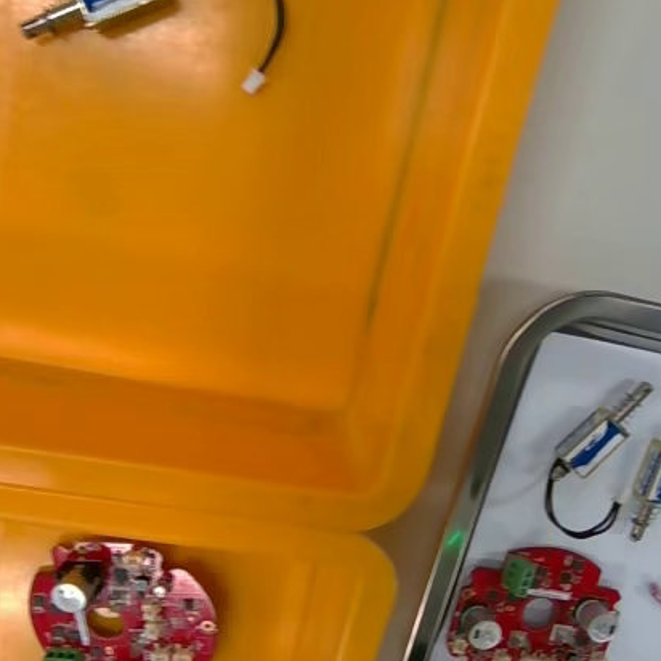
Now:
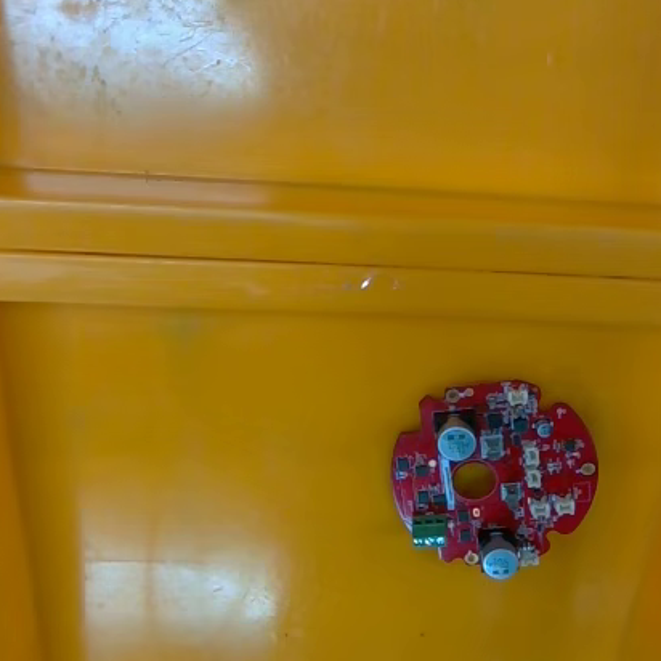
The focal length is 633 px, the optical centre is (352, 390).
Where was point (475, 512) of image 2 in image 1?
[108, 650]
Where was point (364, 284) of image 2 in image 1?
out of view
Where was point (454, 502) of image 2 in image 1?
[89, 639]
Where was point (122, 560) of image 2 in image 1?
out of view
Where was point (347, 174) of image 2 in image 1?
out of view
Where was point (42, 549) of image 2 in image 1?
out of view
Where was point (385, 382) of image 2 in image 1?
[22, 527]
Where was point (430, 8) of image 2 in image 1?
[57, 215]
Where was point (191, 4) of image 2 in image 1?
out of view
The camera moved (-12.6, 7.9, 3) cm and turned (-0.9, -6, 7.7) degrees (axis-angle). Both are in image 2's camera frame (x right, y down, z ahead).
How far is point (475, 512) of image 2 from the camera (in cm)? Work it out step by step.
Same point in image 1: (108, 650)
Lens distortion: small
With the camera's turn undone = (108, 650) rotated by (0.9, 6, -7.7) degrees = (217, 655)
Disparity in x = 217 - 475 = -258 px
Pixels from centre = 217 - 352 = -135 px
Depth = (focal length * move right - pixels from centre * move ahead) / disparity = (633 * (-12.6) - (-135) * 3) / (-258) = (-7975.8 - (-405)) / (-258) = -7570.8 / (-258) = 29.3 cm
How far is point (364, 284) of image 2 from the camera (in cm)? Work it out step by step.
Same point in image 1: out of view, so can't triangulate
Depth by eye ~ 19.3 cm
